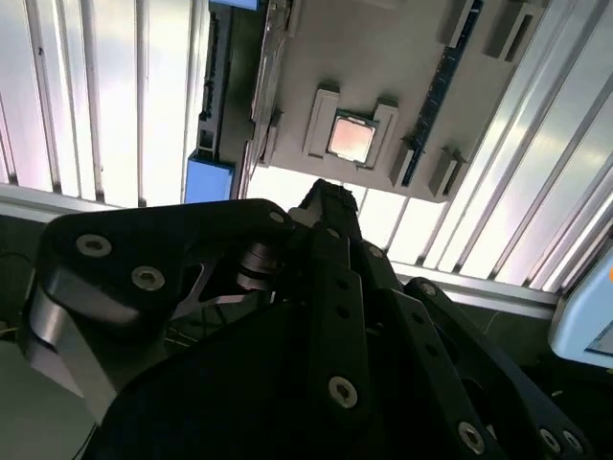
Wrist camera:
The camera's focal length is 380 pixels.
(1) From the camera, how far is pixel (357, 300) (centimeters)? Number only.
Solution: 9.1
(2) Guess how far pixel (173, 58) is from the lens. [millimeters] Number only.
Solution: 293
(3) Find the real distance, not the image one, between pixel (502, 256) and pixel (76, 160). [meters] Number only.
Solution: 0.419
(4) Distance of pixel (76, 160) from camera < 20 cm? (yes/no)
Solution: no
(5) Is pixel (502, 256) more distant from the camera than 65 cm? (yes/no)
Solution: no
